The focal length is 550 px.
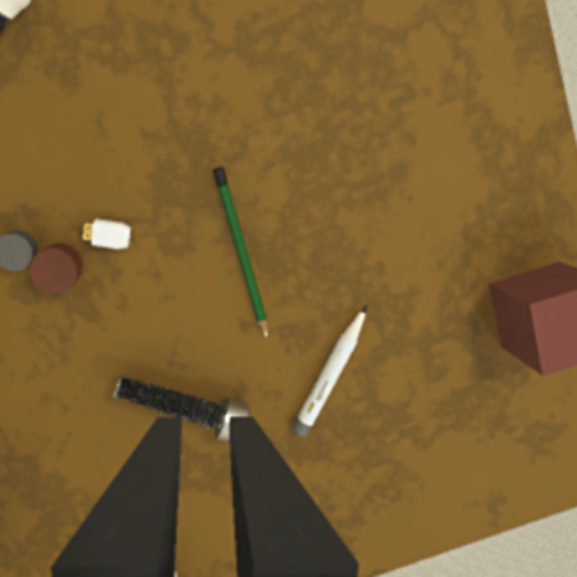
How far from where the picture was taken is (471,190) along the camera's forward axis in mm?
395

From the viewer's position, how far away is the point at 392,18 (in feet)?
1.17

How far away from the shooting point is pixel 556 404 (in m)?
0.45

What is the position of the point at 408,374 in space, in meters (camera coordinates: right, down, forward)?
(0.087, 0.064, 0.425)

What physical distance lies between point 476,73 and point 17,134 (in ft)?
0.98

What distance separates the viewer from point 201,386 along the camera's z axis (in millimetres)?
403

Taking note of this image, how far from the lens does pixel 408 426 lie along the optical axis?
0.44m

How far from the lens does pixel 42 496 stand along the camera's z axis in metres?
0.41

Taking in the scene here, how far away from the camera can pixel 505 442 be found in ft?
1.49

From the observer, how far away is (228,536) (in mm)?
440

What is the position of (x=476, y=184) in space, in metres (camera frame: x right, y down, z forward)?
(0.125, -0.070, 0.395)
